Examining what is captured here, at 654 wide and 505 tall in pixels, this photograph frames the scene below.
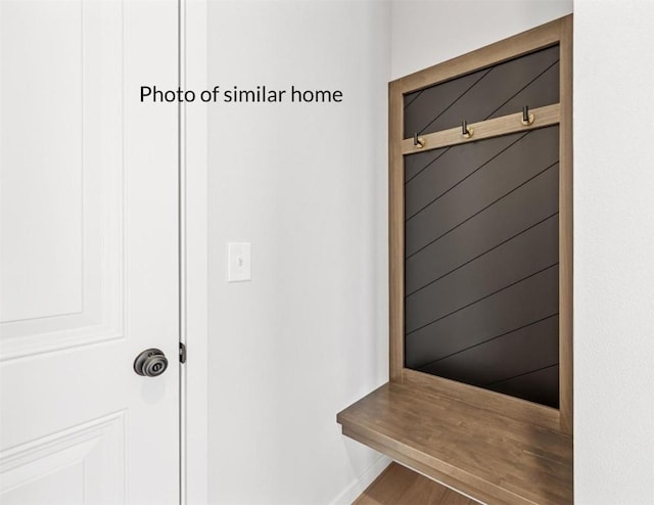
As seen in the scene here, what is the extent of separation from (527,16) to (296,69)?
0.97m

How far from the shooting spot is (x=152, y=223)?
0.86m

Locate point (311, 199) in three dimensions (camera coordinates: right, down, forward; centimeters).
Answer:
(-6, -20, 132)

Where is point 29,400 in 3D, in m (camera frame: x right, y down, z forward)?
(-0.60, 0.30, 0.70)

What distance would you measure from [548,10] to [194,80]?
137 cm

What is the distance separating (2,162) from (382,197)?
55.6 inches

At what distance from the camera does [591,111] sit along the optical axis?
81 centimetres

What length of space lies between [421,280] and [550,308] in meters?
0.54

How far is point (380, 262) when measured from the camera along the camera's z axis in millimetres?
1739

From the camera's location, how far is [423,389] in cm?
167

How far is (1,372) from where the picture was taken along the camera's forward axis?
670mm

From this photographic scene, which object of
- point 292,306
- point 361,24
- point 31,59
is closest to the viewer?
point 31,59

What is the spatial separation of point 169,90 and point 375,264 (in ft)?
3.74

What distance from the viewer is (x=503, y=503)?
40.7 inches

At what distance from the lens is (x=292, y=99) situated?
4.07ft

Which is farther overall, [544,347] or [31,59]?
[544,347]

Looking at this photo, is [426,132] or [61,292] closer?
[61,292]

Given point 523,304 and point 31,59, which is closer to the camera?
point 31,59

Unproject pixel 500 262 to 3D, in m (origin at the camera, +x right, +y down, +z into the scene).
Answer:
(0.73, 0.04, 1.48)

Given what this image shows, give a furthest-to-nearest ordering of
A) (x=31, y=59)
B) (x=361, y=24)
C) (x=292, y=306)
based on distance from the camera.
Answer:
1. (x=361, y=24)
2. (x=292, y=306)
3. (x=31, y=59)

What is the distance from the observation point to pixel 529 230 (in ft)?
4.59

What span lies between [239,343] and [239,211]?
405 mm

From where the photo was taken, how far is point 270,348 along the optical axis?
3.82 feet
